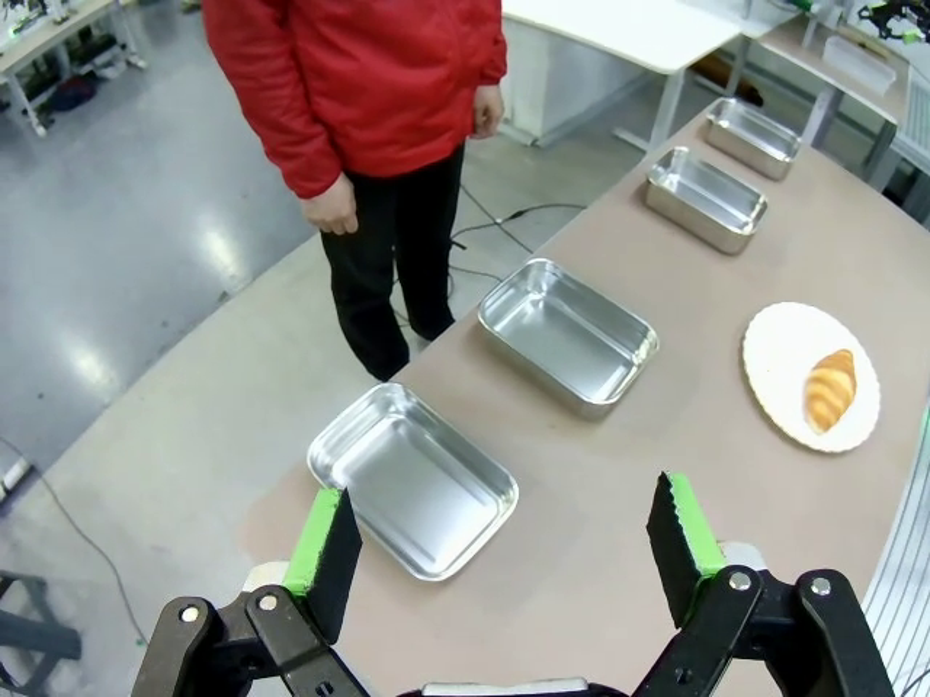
Would recording the width of the container at (573, 340) in place of the width of the croissant underestimate or overestimate the true width of the croissant? Format: JSON
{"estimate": "overestimate"}
When grasped by the same hand, would the croissant stick out less far from the fingers than the container at (573, 340)? Format: JSON
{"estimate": "yes"}
Would swinging the camera right bring the croissant closer to the middle of the image? Format: JSON
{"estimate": "yes"}
